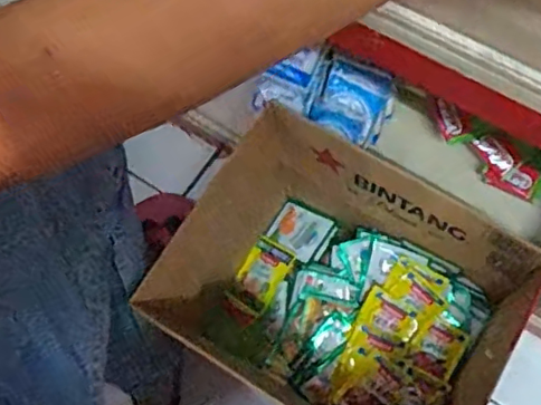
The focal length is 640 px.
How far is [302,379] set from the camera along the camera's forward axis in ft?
2.514

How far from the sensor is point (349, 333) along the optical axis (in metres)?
0.766

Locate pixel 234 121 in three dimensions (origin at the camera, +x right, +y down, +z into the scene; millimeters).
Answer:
(-49, -117, 929)

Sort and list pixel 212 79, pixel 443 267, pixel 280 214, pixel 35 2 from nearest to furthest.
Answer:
pixel 35 2 < pixel 212 79 < pixel 443 267 < pixel 280 214

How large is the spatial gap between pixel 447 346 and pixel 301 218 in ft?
0.847

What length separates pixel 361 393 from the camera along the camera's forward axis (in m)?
0.739

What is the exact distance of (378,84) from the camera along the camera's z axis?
783 millimetres

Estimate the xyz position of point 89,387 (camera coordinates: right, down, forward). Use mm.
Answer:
(-124, 130, 466)

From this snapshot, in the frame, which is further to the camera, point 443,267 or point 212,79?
point 443,267

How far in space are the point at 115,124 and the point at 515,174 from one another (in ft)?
1.910

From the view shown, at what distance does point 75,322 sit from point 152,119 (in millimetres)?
205

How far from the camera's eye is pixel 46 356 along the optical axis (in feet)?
1.489

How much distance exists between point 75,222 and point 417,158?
53.0cm

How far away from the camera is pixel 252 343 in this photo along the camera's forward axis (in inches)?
31.81

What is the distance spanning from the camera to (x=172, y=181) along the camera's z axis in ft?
3.139

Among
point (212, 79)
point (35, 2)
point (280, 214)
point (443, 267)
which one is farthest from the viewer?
point (280, 214)

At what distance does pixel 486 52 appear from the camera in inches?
15.93

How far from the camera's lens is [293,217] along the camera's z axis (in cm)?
88.8

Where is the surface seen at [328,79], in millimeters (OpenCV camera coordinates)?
(74, -153, 794)

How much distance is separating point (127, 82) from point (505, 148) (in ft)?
1.878

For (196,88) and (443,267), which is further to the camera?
(443,267)

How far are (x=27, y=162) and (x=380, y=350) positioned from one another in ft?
1.777
